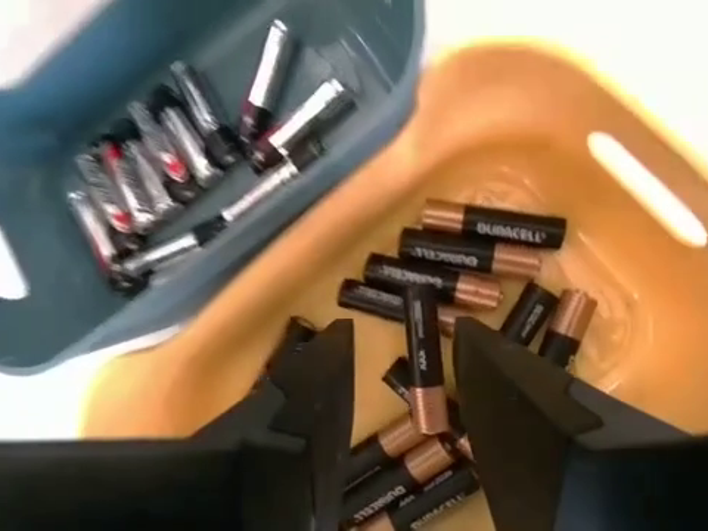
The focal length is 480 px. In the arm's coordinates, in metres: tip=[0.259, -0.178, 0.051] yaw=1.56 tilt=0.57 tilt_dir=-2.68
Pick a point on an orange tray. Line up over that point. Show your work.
Orange tray: at (657, 295)
Where the gripper would land: (428, 342)
Gap right in the image ≈ 0.064 m
Gap up in the image ≈ 0.013 m
Image right, in the arm's axes = (cos(yaw), sin(yaw)) = (cos(1.56), sin(1.56)) = (0.011, 1.000)
Image up, in the arm's axes = (-sin(yaw), cos(yaw)) = (-1.000, 0.011)
Move = gap right × image right + gap up × image up = 0.064 × (0.011, 1.000) + 0.013 × (-1.000, 0.011) = (-0.012, 0.064) m
Target = tip + move = (0.259, -0.178) + (-0.012, 0.064) = (0.247, -0.114) m
Length of the move = √((-0.012)² + 0.064²) = 0.065 m
Lined up already (within 0.02 m)? 0.065 ≥ 0.02, so no
